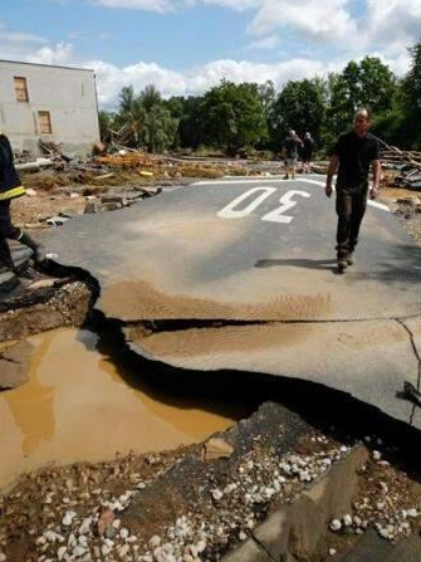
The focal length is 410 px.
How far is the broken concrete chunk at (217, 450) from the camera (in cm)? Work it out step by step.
Edges: (203, 450), (234, 450)
Real size ≈ 16.7 cm
Apparent size = 234 − 203 = 31 px
Distance from the camera = focal length × real size ÷ apparent size = 410 × 16.7 ÷ 31 = 220.9 cm
